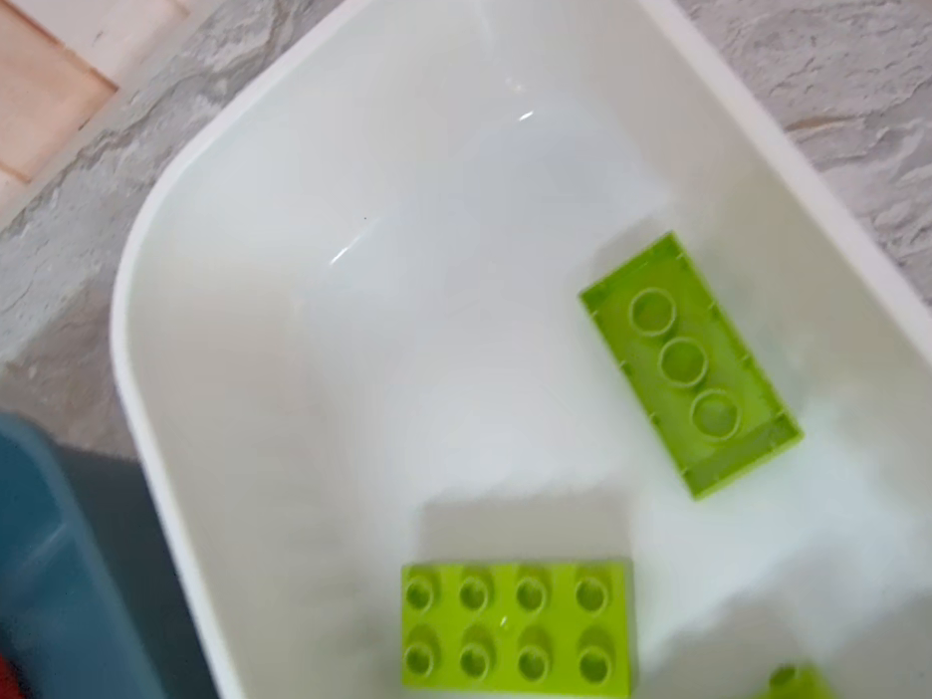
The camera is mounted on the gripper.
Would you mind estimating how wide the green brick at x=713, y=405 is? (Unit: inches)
1.2 in
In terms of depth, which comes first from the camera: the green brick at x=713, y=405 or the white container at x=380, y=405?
the green brick
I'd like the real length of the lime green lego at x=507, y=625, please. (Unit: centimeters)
6.2 cm
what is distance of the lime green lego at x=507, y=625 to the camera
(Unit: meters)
0.178 m
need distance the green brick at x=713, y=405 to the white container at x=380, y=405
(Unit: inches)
4.2 in
